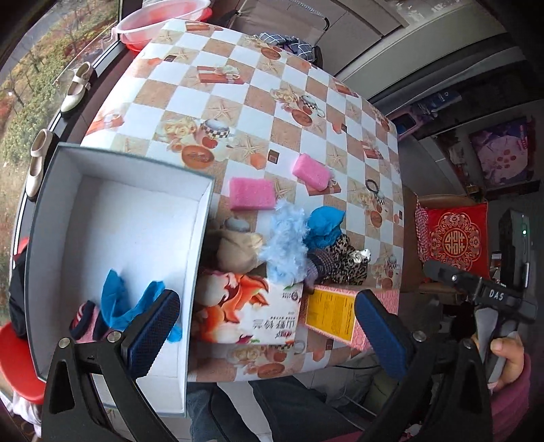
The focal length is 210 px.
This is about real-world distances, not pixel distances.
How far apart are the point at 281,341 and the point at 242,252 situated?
13.5 cm

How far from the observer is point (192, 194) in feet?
0.87

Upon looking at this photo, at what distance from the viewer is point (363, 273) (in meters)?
0.34

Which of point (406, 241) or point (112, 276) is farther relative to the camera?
point (406, 241)

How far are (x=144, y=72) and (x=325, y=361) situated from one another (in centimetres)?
67.3

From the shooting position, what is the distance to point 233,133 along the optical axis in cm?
32.6

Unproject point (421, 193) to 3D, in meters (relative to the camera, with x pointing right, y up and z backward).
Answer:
(1.561, 0.392, -1.664)

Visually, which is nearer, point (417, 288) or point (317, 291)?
point (317, 291)

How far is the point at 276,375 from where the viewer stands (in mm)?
310

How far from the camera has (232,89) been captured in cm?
33.1

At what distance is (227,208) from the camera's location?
0.31 m

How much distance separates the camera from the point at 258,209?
1.056 ft

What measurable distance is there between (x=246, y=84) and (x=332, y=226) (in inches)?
12.88

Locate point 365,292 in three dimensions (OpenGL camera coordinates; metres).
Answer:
(0.053, -0.032, -0.100)

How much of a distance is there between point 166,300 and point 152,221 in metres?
0.20

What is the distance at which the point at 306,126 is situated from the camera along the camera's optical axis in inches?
15.67

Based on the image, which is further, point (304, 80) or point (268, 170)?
point (304, 80)

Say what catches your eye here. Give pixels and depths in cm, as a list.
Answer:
- checkered tablecloth (299, 102): 40.0 cm
- open white cardboard box (136, 218): 24.8 cm
